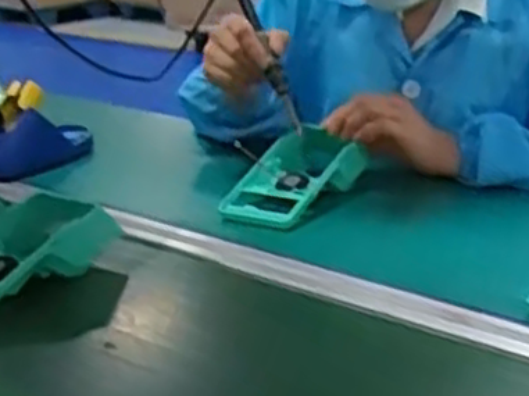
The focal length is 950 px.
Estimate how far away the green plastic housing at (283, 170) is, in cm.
94.3
